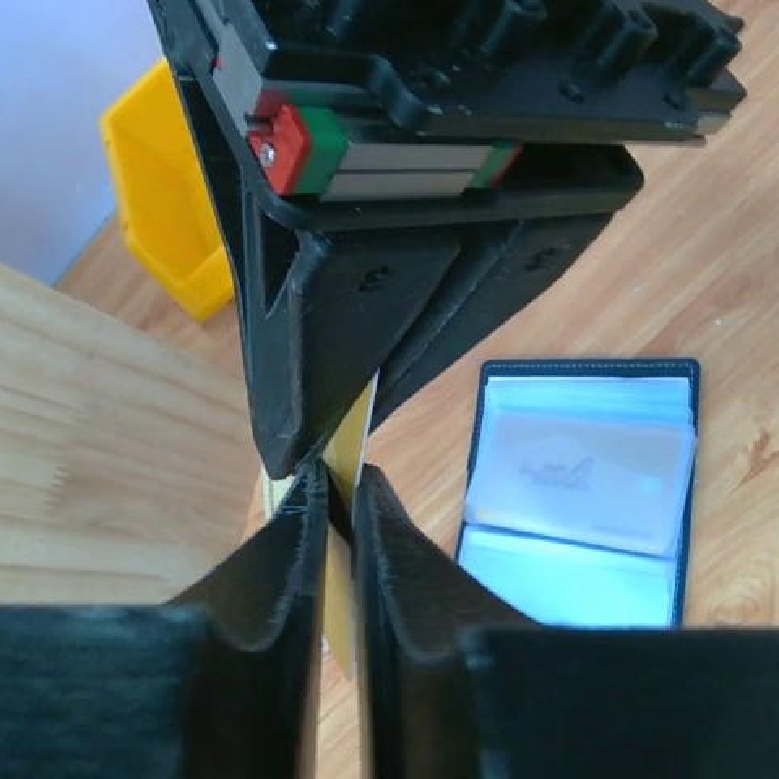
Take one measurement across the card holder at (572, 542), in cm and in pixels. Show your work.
True size ≈ 9.7 cm
Opposite edges: (470, 479), (690, 497)
Size in the image = sqrt((690 - 470)^2 + (497 - 479)^2) = 221 px
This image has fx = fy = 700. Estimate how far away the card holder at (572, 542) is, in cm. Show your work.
Depth = focal length * true size / size in the image = 700 * 9.7 / 221 = 30.7 cm
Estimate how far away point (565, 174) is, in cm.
9.7
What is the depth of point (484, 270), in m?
0.102
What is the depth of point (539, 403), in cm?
33.5
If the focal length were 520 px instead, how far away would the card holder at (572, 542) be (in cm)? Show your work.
Depth = focal length * true size / size in the image = 520 * 9.7 / 221 = 22.8 cm
